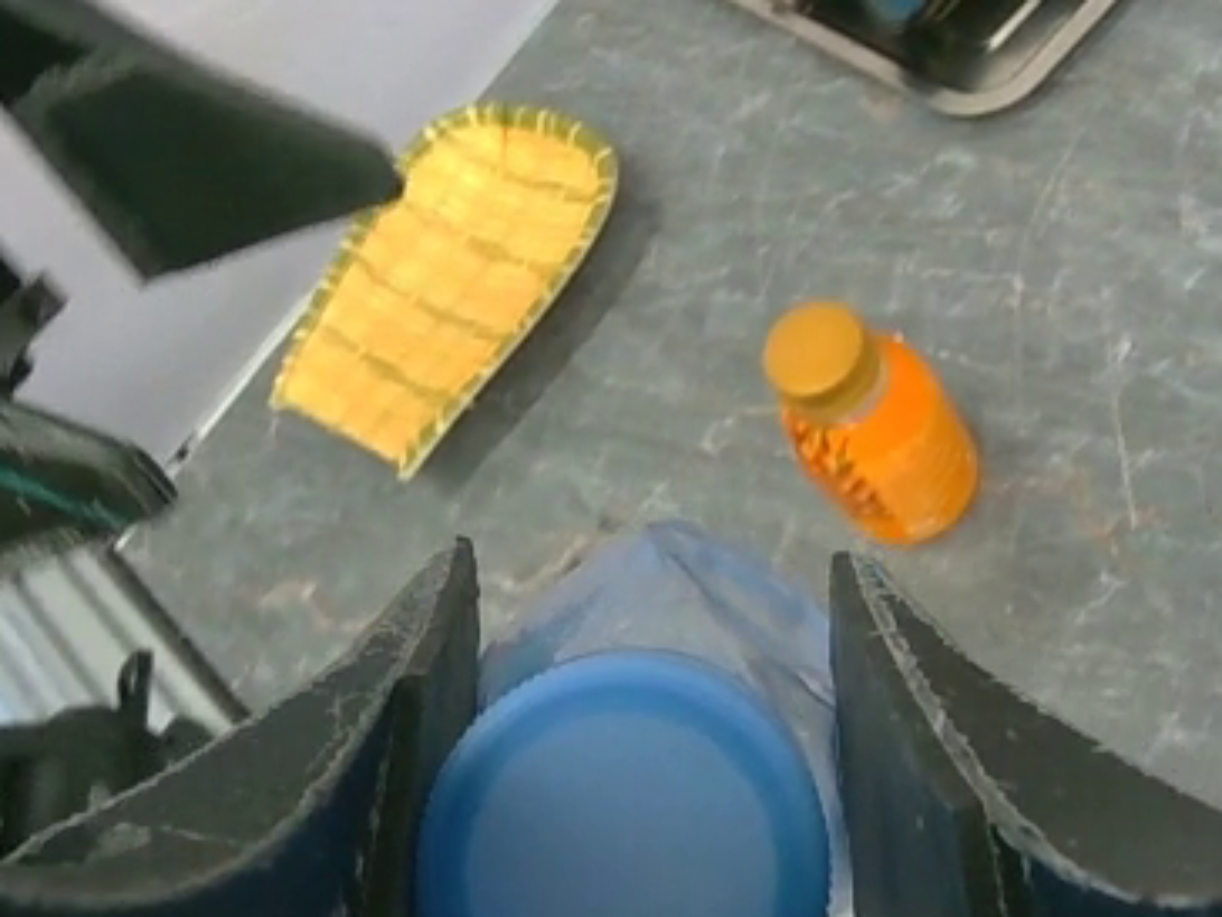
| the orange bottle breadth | 6 centimeters |
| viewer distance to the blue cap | 10 centimeters |
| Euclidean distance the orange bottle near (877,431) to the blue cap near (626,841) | 39 centimeters |
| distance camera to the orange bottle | 48 centimeters |
